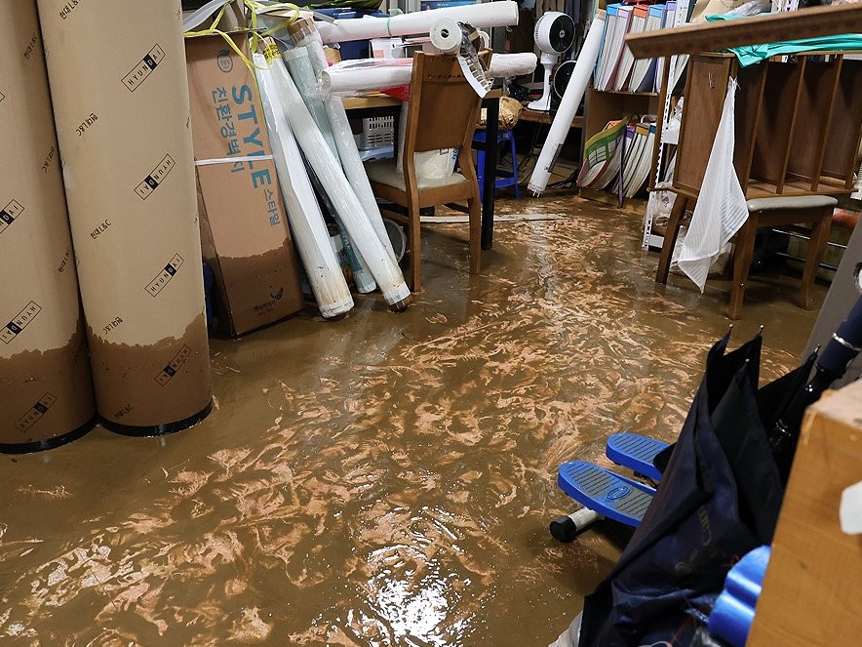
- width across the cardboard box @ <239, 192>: 0.9 ft
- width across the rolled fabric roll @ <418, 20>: 0.3 ft
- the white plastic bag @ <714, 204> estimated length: 2.5 ft
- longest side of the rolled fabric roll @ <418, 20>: 2.6 ft
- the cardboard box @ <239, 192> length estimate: 3.4 ft
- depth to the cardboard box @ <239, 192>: 10.0 ft
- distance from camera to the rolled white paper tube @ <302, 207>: 10.5 ft
